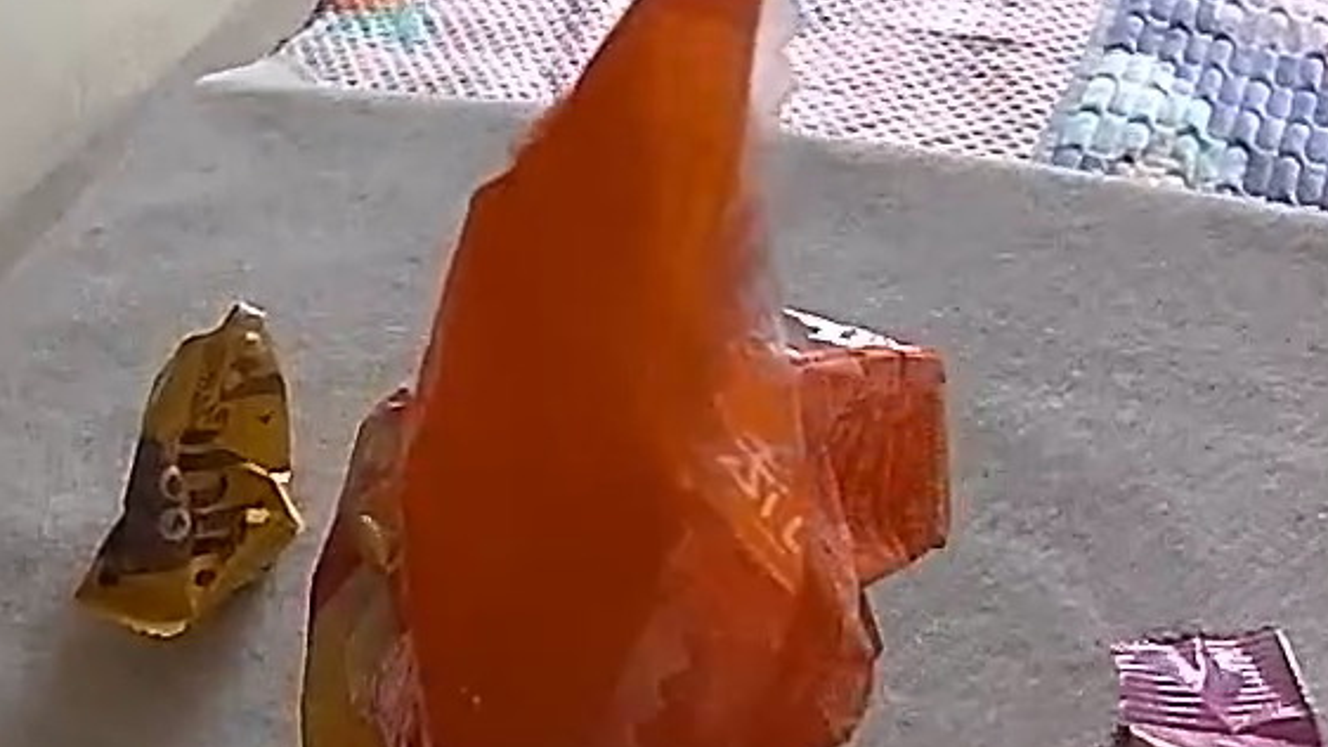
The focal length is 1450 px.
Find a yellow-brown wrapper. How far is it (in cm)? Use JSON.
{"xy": [211, 485], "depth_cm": 28.5}
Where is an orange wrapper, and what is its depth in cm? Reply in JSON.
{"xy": [603, 549], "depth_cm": 7.7}
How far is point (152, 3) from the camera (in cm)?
190.8
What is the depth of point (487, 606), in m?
0.080
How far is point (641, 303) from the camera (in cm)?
7.6
